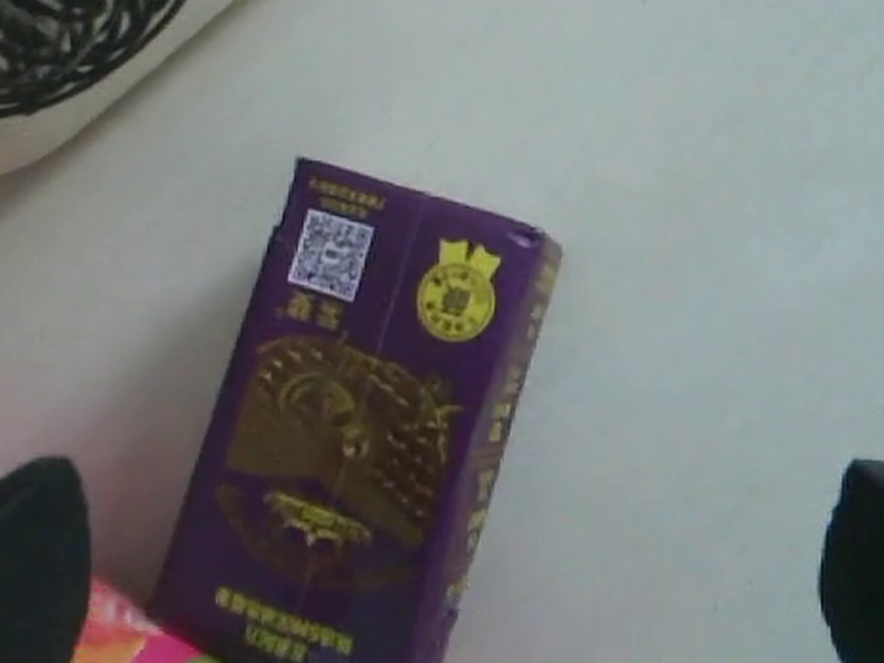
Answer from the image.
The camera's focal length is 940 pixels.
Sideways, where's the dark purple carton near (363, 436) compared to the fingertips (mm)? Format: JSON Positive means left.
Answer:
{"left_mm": 16}
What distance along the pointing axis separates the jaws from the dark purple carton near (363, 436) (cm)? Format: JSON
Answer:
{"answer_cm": 3.8}
